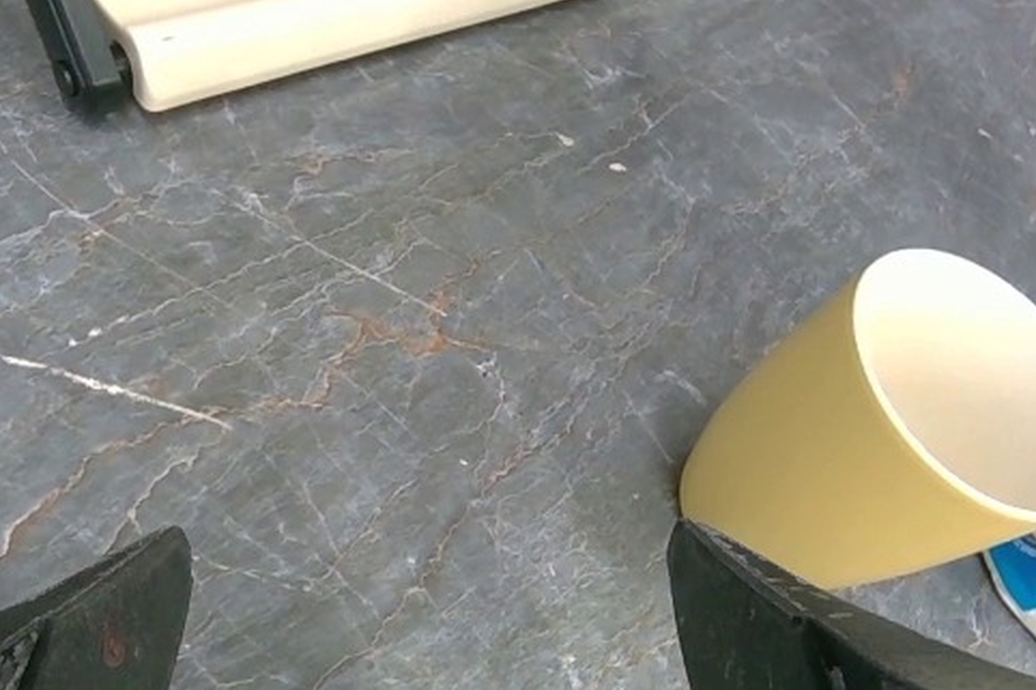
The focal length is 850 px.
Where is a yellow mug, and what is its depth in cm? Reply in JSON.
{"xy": [886, 428], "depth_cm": 20.1}
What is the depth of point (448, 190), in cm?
32.7
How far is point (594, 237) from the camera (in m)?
0.341
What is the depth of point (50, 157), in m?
0.279
